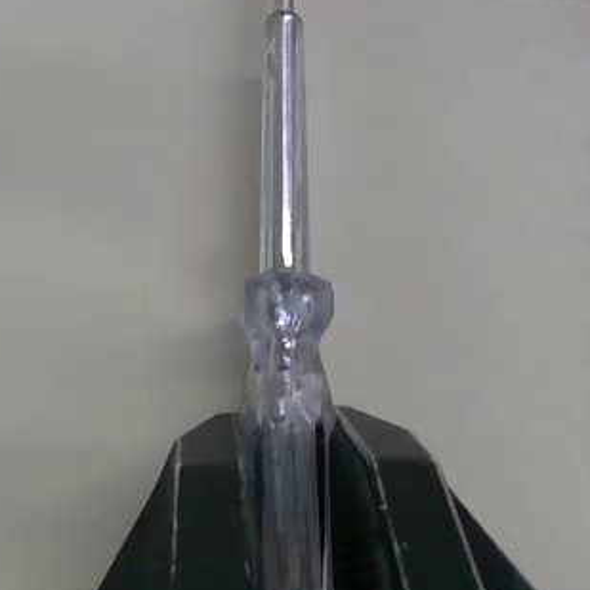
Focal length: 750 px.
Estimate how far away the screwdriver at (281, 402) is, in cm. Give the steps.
Actual size ≈ 1.1 cm
Endpoints: (242, 404), (330, 401)
Size in the image = sqrt((330 - 242)^2 + (404 - 401)^2) = 88 px
Depth = focal length * actual size / size in the image = 750 * 1.1 / 88 = 9.4 cm
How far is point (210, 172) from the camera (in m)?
0.11
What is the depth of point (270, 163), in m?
0.10
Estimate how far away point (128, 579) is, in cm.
6.7
